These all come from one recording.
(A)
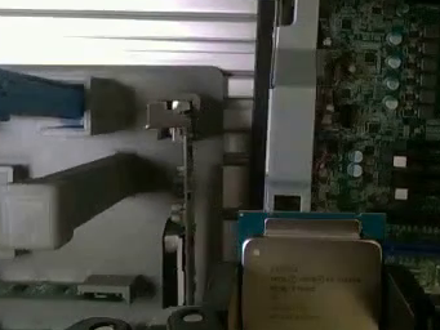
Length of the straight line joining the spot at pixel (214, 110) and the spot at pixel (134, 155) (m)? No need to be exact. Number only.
0.06

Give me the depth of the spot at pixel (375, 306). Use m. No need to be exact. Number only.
0.14

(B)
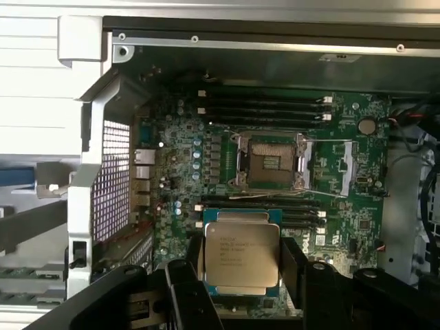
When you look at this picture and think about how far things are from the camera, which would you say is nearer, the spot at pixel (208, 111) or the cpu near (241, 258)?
cpu near (241, 258)

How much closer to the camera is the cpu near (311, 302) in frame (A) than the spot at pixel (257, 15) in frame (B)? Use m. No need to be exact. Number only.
0.21

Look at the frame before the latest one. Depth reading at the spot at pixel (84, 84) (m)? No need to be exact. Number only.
0.33

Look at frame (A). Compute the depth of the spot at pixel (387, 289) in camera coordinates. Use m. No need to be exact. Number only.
0.13

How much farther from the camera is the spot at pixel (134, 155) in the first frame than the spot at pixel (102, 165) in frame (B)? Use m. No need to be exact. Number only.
0.13

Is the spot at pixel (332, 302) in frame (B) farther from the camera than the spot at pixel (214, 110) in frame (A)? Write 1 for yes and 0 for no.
0

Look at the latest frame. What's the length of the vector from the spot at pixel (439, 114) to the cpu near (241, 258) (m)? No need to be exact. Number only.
0.33

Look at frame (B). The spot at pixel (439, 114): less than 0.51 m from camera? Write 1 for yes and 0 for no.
1

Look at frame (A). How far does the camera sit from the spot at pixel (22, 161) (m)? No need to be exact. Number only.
0.37

